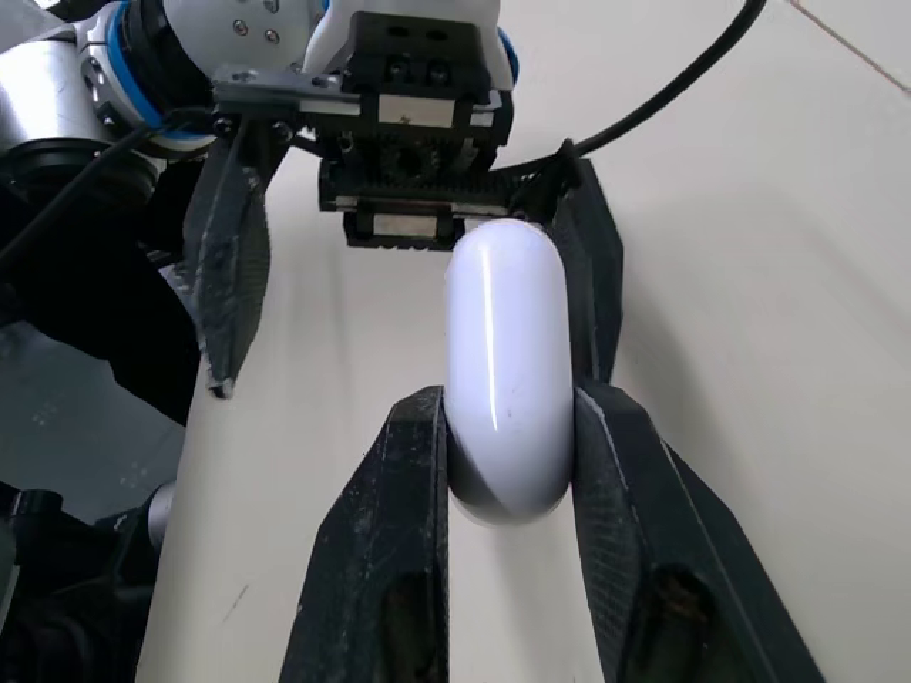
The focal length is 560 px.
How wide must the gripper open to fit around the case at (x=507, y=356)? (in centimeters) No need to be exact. Probably around 2 cm.
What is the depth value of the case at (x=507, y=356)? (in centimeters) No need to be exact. 8 cm.
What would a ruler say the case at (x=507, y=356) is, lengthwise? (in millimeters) Somewhere around 50 mm.
